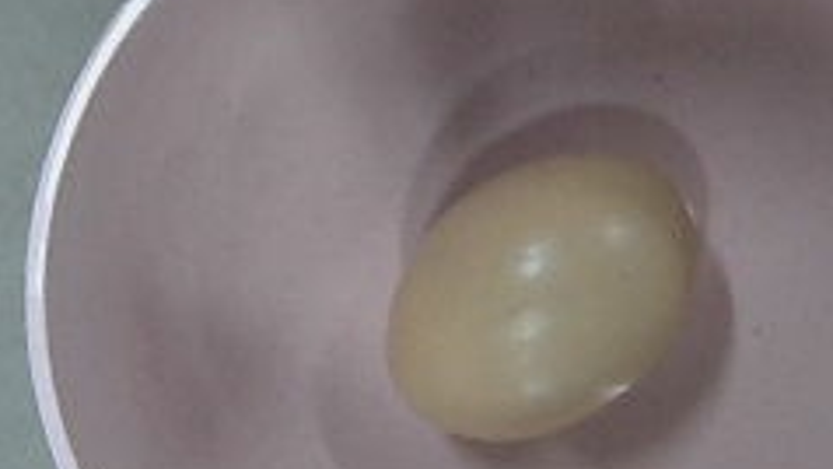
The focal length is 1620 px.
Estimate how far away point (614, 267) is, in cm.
25.6
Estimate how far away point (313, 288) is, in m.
0.28
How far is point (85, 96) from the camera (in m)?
0.22
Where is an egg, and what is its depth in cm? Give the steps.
Position in the image: (547, 292)
Edges: (396, 387), (683, 205)
Size in the image = √((683 − 396)² + (387 − 205)²) = 340 px
Real size ≈ 5.6 cm
Distance = focal length × real size ÷ size in the image = 1620 × 5.6 ÷ 340 = 26.7 cm
